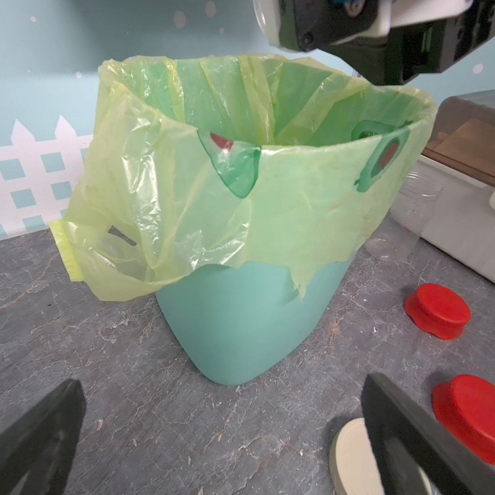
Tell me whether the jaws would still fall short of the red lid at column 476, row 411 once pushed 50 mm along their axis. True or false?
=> true
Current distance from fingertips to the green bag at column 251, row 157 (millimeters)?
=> ~88 mm
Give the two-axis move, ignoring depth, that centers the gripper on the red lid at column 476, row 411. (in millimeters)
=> 251 mm right, 174 mm down
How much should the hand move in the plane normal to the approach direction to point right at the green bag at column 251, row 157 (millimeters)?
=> 13 mm right, 64 mm up
